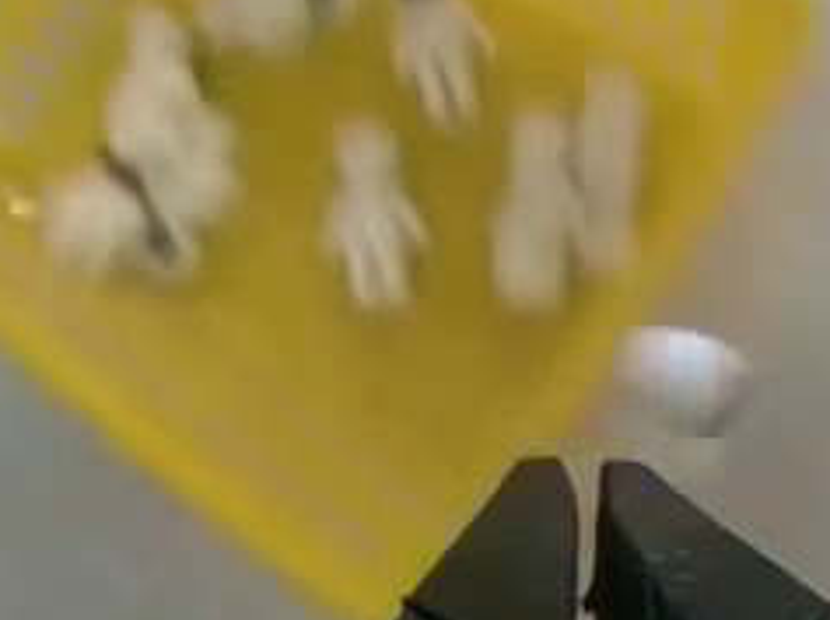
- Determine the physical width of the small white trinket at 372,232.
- That'd be about 1.7 cm.
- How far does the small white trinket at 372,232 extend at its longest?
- My estimate is 3.6 cm.
